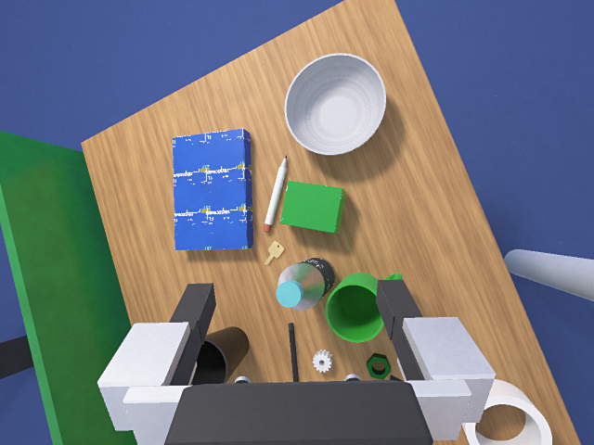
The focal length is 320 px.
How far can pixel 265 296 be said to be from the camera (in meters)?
0.563

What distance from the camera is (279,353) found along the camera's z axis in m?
0.554

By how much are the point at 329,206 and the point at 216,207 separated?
20.2 cm

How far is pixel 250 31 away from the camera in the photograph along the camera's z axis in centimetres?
143.2

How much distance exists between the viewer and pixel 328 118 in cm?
53.7

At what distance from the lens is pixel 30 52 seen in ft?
5.847

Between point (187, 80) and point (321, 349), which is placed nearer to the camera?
point (321, 349)

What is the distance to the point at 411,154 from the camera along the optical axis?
504mm

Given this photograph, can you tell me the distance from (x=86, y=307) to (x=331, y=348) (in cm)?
46.6

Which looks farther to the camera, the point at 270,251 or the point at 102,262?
the point at 102,262

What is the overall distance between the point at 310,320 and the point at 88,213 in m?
0.526

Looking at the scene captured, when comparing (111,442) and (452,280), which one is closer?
(452,280)

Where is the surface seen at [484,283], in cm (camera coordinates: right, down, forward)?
(27.5, 8.9, 47.3)

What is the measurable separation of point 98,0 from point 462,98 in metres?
1.829

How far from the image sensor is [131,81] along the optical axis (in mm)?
1596

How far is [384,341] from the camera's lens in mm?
508

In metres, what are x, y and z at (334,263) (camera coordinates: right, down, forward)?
(0.062, 0.068, 0.532)

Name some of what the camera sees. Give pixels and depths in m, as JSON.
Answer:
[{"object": "bottle", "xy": [305, 283], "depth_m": 0.399}, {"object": "nut", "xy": [375, 372], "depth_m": 0.501}, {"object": "box", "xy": [313, 207], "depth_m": 0.496}, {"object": "gear", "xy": [320, 359], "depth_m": 0.516}, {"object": "key", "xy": [275, 251], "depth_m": 0.556}, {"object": "marker", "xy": [275, 197], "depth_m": 0.549}]
